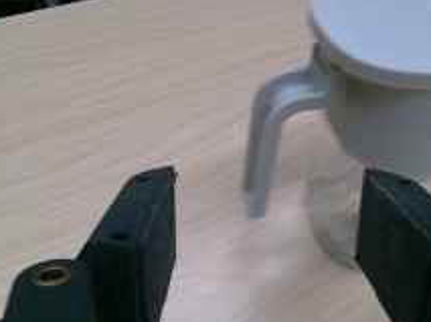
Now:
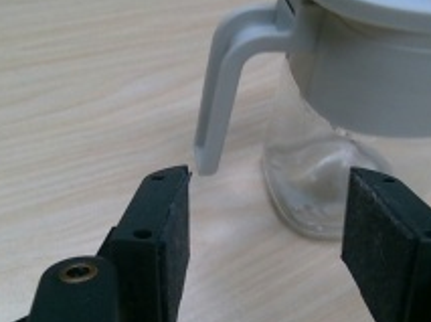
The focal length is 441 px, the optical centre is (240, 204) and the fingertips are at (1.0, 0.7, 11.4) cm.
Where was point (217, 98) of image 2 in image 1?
[262, 151]
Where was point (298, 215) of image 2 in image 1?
[342, 247]
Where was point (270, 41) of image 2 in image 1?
[306, 102]
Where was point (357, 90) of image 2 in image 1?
[390, 137]
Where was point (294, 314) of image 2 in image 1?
out of view
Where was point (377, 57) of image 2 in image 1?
[404, 112]
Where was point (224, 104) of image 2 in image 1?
[269, 156]
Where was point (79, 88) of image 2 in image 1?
[132, 139]
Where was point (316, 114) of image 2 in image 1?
[353, 159]
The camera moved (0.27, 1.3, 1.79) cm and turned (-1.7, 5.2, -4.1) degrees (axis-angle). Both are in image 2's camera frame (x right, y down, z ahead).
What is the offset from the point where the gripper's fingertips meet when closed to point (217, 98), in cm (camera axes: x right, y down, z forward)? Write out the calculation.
Match in image 1: (262, 151)
Lens distortion: small
With the camera's turn undone = (262, 151) rotated by (1.7, -5.2, 4.1) degrees = (226, 138)
Shift in y = 138 - 98 = 40 px
Pixels from centre = 138 - 204 = -66 px
Depth = (focal length * move down - pixels from centre * move ahead) / shift = (441 * 1.3 - (-66) * 1.79) / 40 = (573.3 - (-118.14)) / 40 = 691.44 / 40 = 17.3 cm
Right of the camera = (x - centre x) * depth / focal length = (217 - 240) * 17.3 / 441 = -0.9 cm
Down from the camera = (y - centre y) * depth / focal length = (98 - 204) * 17.3 / 441 = -4.2 cm
From the fingertips = (right, down, depth) - fingertips = (-0.9, -4.2, 17.3) - (1.0, 0.7, 11.4) = (-1.9, -4.9, 5.9) cm
Between the fingers? no
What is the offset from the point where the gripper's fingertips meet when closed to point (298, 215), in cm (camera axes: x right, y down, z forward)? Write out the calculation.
Match in image 1: (342, 247)
Lens distortion: small
With the camera's turn undone = (342, 247) rotated by (1.7, -5.2, 4.1) degrees = (298, 239)
Shift in y = 239 - 215 = 24 px
Pixels from centre = 239 - 204 = 35 px
Depth = (focal length * move down - pixels from centre * move ahead) / shift = (441 * 1.3 - 35 * 1.79) / 24 = (573.3 - 62.65) / 24 = 510.65 / 24 = 21.3 cm
Right of the camera = (x - centre x) * depth / focal length = (298 - 240) * 21.3 / 441 = 2.8 cm
Down from the camera = (y - centre y) * depth / focal length = (215 - 204) * 21.3 / 441 = 0.5 cm
From the fingertips = (right, down, depth) - fingertips = (2.8, 0.5, 21.3) - (1.0, 0.7, 11.4) = (1.8, -0.2, 9.9) cm
Between the fingers? no
